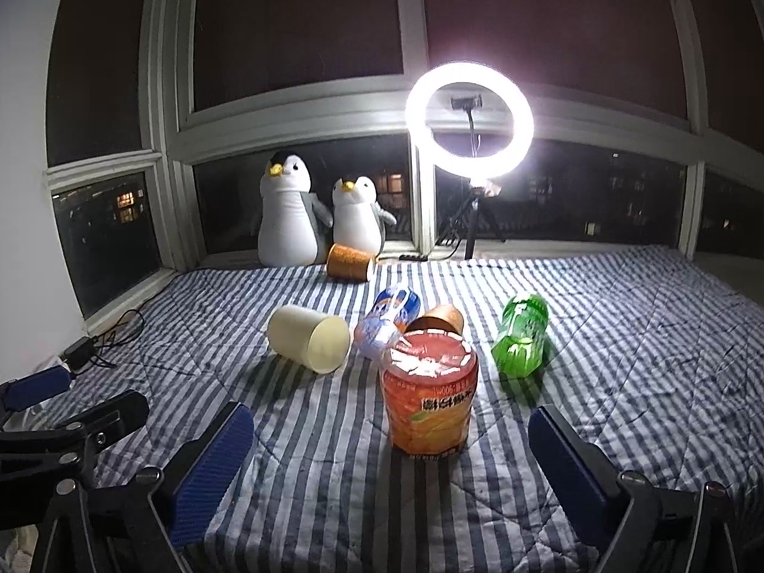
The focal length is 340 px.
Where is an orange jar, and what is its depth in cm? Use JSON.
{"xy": [430, 392], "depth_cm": 25.0}
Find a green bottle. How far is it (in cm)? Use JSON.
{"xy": [521, 334], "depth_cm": 37.5}
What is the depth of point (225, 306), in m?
0.622
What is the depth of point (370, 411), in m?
0.356
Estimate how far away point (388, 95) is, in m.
0.680
